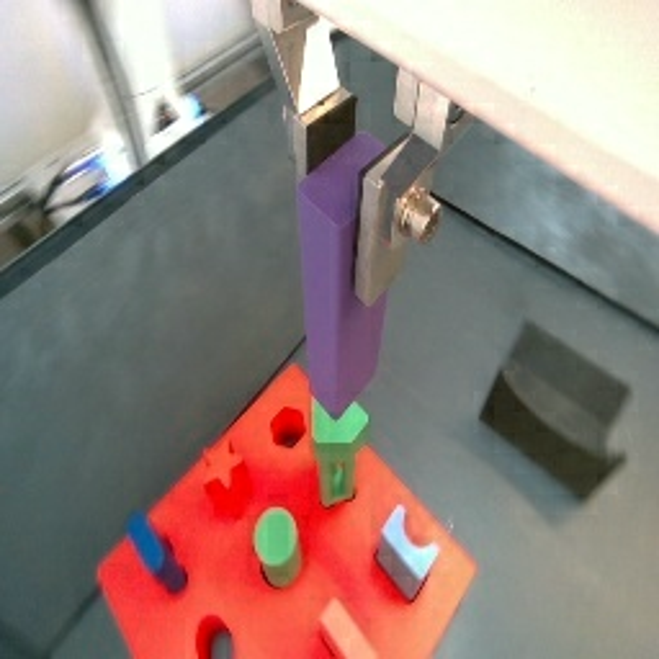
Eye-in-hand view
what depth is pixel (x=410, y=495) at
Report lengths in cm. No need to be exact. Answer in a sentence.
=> The distance from the camera to pixel (x=410, y=495) is 37 centimeters.
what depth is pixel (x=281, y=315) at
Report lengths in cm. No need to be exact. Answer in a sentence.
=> The distance from the camera to pixel (x=281, y=315) is 50 centimeters.
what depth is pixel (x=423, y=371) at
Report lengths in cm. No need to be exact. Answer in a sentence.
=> The distance from the camera to pixel (x=423, y=371) is 49 centimeters.
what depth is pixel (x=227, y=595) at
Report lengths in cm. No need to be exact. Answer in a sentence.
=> The distance from the camera to pixel (x=227, y=595) is 33 centimeters.
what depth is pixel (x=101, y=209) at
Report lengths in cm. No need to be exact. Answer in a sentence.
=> The distance from the camera to pixel (x=101, y=209) is 39 centimeters.
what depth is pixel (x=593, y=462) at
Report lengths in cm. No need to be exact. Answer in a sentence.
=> The distance from the camera to pixel (x=593, y=462) is 38 centimeters.
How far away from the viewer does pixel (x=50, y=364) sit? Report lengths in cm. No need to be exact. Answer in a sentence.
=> The range from the camera to pixel (x=50, y=364) is 36 centimeters.
